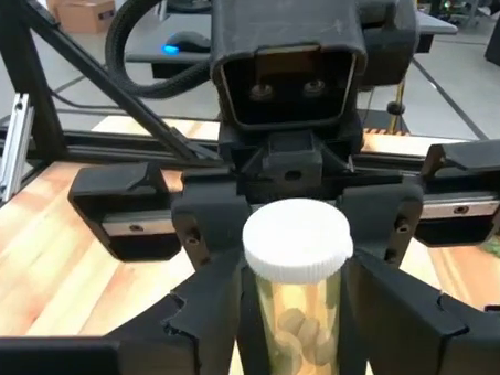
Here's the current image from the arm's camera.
Is the breadth of the white cap smaller than 1 centimetre? Reply YES or NO.
NO
Depth estimate for the white cap, please.
8.1 centimetres
